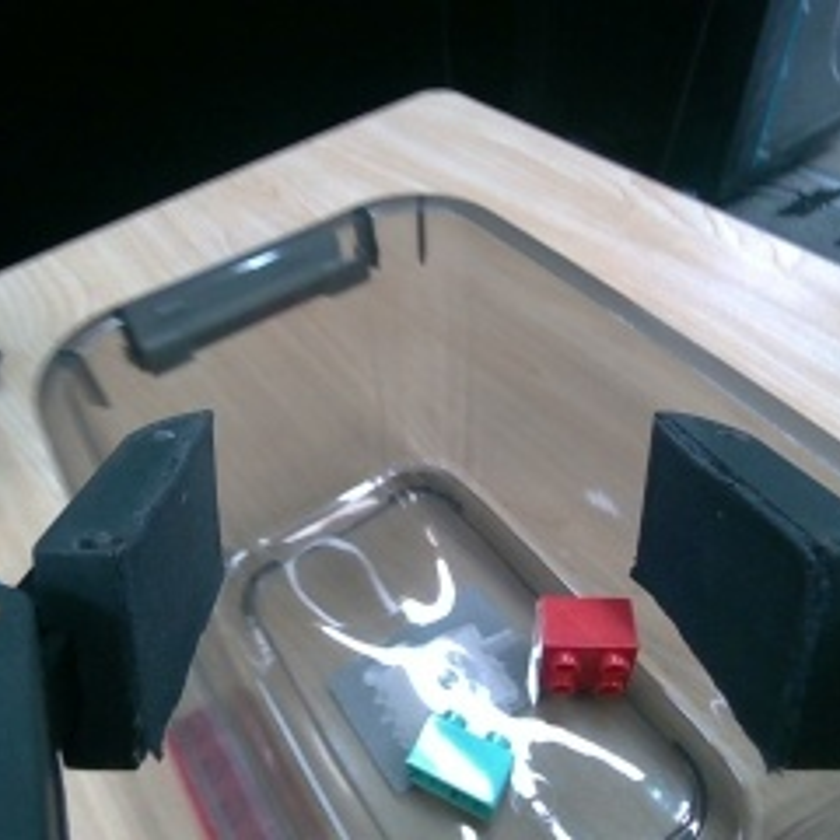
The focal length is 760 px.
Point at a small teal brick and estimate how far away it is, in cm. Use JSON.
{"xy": [460, 764], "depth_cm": 24.6}
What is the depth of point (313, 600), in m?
0.310
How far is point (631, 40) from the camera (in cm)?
133.6
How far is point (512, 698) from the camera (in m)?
0.275
